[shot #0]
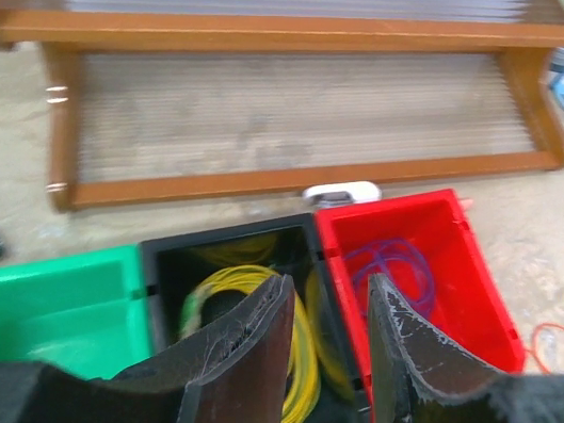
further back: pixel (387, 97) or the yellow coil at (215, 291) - pixel (387, 97)
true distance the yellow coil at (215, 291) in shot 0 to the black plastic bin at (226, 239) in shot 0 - 5 cm
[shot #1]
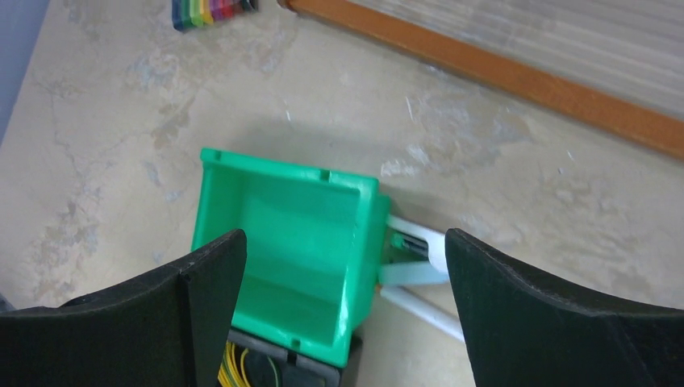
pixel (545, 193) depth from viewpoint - 25 cm
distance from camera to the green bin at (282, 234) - 32 cm
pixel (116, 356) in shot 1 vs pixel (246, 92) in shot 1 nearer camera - pixel (116, 356) in shot 1
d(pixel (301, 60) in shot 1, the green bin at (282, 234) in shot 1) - 16 cm
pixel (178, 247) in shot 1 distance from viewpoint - 37 cm
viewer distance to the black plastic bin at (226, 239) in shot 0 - 33 cm
